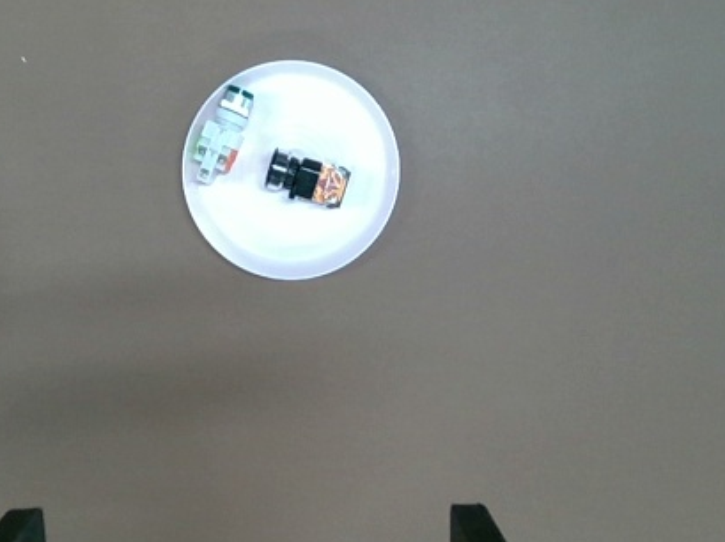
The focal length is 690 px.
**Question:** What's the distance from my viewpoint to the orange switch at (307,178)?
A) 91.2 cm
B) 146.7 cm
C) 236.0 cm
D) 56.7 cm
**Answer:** D

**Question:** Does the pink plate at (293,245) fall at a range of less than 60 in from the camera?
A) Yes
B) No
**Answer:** A

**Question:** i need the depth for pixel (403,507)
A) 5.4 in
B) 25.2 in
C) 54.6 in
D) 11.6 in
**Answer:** B

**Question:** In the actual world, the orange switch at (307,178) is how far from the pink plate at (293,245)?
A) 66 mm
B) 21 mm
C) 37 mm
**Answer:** A

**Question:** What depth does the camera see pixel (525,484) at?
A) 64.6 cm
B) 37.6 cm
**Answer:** A

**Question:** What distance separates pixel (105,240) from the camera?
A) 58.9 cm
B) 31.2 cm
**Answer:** A

